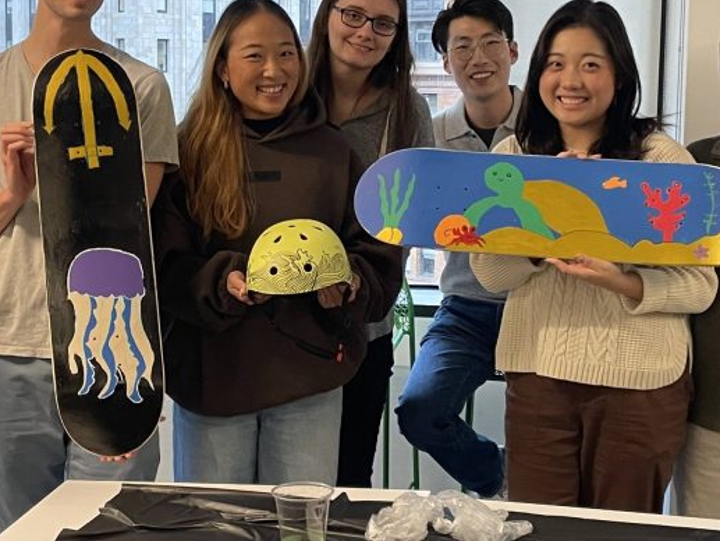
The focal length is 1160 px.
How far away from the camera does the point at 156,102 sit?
6.91 feet

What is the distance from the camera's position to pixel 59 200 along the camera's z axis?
6.63ft

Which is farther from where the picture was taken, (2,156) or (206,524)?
(2,156)

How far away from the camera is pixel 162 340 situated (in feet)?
6.82

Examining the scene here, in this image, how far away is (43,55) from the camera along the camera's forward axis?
6.89ft

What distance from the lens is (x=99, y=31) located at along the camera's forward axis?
11.7 ft

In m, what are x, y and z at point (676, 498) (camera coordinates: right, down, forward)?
(0.62, 0.44, 2.28)

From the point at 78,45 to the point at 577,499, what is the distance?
1225 millimetres

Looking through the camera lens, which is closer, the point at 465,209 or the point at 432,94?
the point at 465,209

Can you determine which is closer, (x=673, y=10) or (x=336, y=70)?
(x=336, y=70)

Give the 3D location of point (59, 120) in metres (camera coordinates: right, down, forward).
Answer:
(-0.53, -0.26, 2.02)

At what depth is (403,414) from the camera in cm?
272

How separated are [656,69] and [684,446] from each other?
145 cm

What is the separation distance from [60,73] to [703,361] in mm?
1262

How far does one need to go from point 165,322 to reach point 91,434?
25 centimetres

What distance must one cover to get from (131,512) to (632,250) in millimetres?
940

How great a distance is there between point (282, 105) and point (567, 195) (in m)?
0.55

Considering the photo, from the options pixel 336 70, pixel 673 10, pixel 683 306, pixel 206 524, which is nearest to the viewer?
pixel 206 524

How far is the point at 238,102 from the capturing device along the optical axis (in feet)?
7.08

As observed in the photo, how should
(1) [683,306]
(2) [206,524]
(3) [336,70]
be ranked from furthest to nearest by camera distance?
(3) [336,70], (1) [683,306], (2) [206,524]

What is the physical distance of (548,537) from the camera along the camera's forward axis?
1.67 m

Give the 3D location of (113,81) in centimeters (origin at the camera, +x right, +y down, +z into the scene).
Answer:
(-44, -34, 205)

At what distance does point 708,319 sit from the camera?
2102 mm
